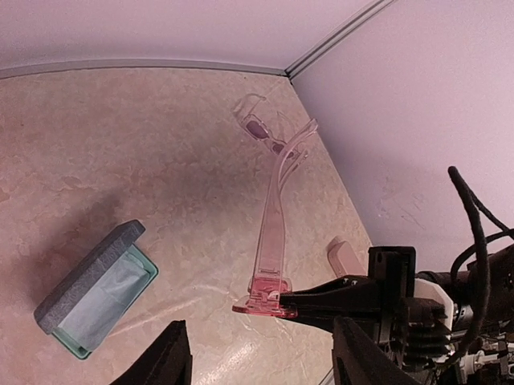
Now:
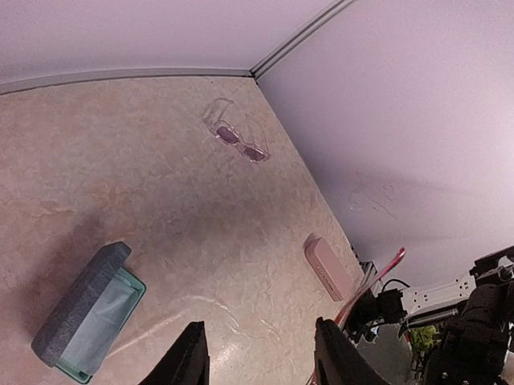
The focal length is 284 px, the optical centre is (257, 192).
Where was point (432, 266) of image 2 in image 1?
hidden
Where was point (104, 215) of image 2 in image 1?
[124, 196]
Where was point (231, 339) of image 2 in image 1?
[241, 335]
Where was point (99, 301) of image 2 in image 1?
[107, 277]
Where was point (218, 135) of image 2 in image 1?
[247, 130]
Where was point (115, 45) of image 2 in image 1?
[149, 34]
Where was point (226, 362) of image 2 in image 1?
[232, 358]
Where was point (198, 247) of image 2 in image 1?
[217, 237]
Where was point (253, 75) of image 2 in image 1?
[288, 75]
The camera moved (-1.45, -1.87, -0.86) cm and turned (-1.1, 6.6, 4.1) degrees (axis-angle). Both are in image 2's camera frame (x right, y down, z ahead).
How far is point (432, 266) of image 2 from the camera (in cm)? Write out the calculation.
Match in image 1: hidden, so can't triangulate
Depth by eye ≈ 76.4 cm
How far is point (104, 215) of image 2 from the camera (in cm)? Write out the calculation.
Match in image 1: (124, 196)
Lens distortion: too large to triangulate
Depth by eye ≈ 36.0 cm
